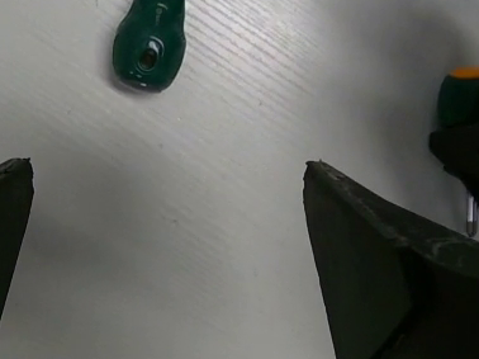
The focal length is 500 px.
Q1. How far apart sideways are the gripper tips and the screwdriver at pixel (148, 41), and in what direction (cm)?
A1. left: 1.1 cm

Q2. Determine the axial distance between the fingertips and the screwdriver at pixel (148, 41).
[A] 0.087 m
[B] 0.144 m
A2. A

